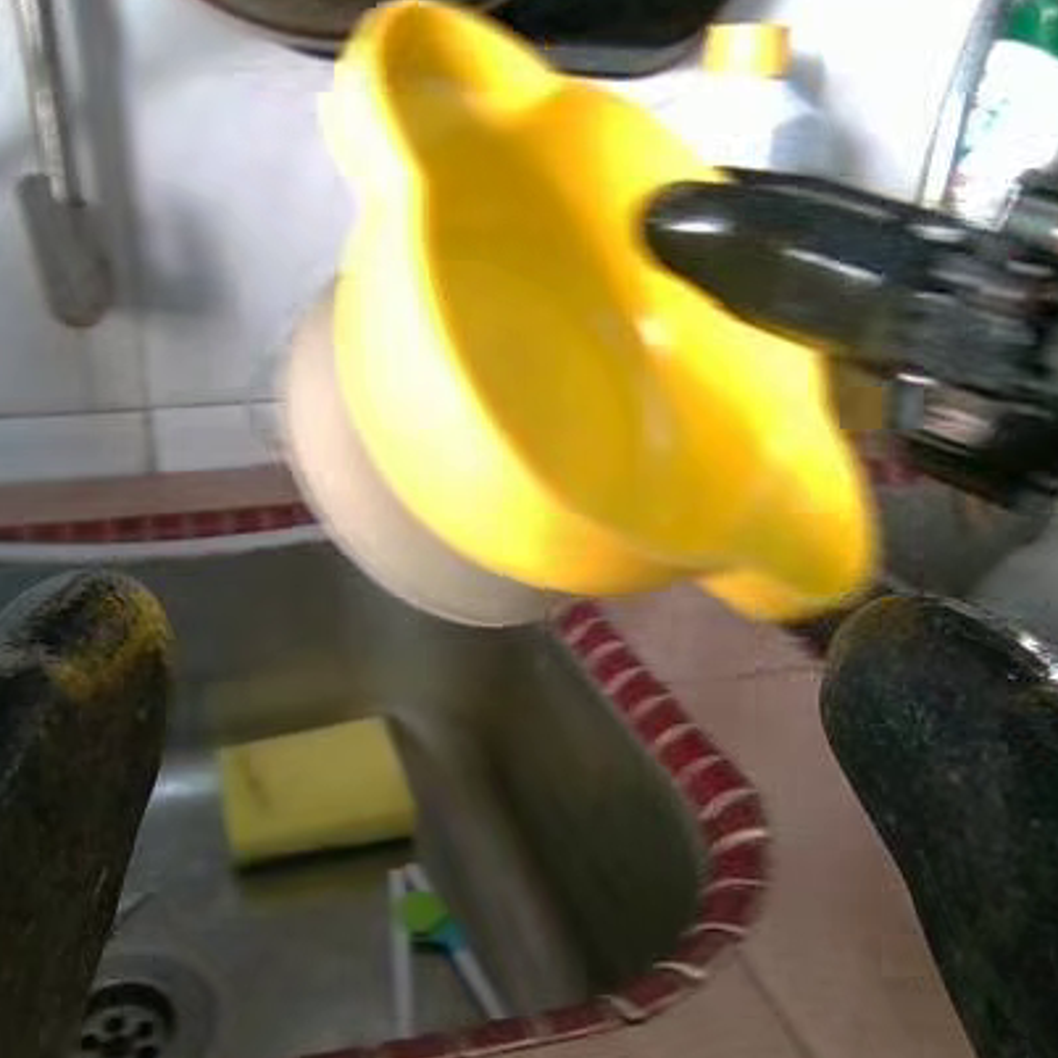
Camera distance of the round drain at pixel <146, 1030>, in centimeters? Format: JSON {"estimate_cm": 44.8}
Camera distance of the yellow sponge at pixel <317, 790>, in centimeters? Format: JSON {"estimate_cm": 53.7}
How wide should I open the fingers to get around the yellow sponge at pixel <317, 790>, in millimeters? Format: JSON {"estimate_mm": 63}
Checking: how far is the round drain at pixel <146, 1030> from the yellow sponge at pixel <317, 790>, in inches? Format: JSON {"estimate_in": 5.4}
